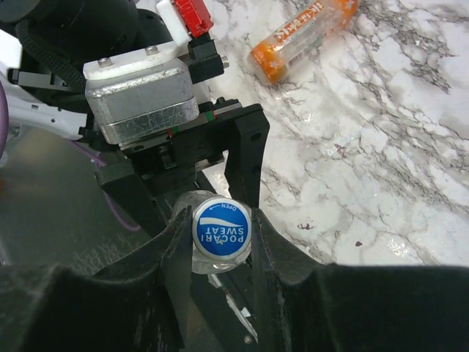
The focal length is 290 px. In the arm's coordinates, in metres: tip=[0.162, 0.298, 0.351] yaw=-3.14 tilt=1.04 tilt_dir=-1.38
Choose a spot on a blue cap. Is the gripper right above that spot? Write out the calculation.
Blue cap: at (222, 220)
Going straight down, the gripper lands at: (225, 215)
Offset right in the image ≈ 0.004 m
Offset up in the image ≈ -0.002 m
Image right, in the arm's axes = (cos(yaw), sin(yaw)) = (cos(-3.14), sin(-3.14)) = (-1.000, -0.002)
Image up, in the arm's axes = (-sin(yaw), cos(yaw)) = (0.002, -1.000)
Move = offset right × image right + offset up × image up = 0.004 × (-1.000, -0.002) + (-0.002) × (0.002, -1.000) = (-0.004, 0.002) m
New position = tip + move = (0.162, 0.298) + (-0.004, 0.002) = (0.158, 0.300) m
Distance to move = √((-0.004)² + 0.002²) = 0.004 m
Lined up (within 0.02 m)? 0.004 < 0.02, so yes
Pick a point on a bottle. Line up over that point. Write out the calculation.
Bottle: at (294, 40)
Going straight down, the gripper lands at: (225, 215)
Offset right in the image ≈ 0.012 m
Offset up in the image ≈ 0.268 m
Image right, in the arm's axes = (cos(yaw), sin(yaw)) = (cos(-3.14), sin(-3.14)) = (-1.000, -0.002)
Image up, in the arm's axes = (-sin(yaw), cos(yaw)) = (0.002, -1.000)
Move = offset right × image right + offset up × image up = 0.012 × (-1.000, -0.002) + 0.268 × (0.002, -1.000) = (-0.011, -0.268) m
New position = tip + move = (0.162, 0.298) + (-0.011, -0.268) = (0.151, 0.030) m
Distance to move = √((-0.011)² + (-0.268)²) = 0.268 m
Lined up to begin with (within 0.02 m)? 0.268 ≥ 0.02, so no
